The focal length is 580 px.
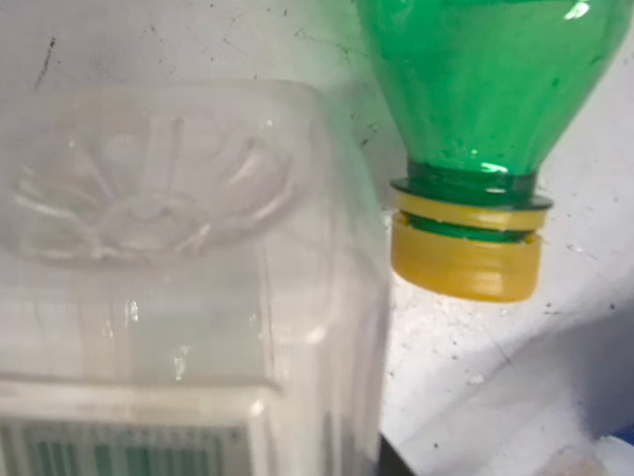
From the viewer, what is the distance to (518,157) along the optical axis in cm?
13.2

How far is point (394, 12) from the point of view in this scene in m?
0.119

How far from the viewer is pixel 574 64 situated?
0.119 m

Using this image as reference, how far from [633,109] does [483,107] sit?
0.081 metres

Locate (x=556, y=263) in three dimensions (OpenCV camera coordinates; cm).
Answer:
(6.4, 0.5, 18.9)

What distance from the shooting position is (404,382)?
0.185 metres

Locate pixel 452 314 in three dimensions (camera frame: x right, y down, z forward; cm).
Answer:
(3.5, 1.8, 18.4)

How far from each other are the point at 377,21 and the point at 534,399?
12.1 centimetres

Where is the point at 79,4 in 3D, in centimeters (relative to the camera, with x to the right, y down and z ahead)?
(-6.1, -5.6, 13.5)

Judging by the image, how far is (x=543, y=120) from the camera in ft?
0.417

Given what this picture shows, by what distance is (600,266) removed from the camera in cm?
19.2

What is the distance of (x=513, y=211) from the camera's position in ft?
0.436

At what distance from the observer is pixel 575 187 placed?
0.606ft

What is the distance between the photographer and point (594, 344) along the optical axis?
19.8cm

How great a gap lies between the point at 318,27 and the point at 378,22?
35mm
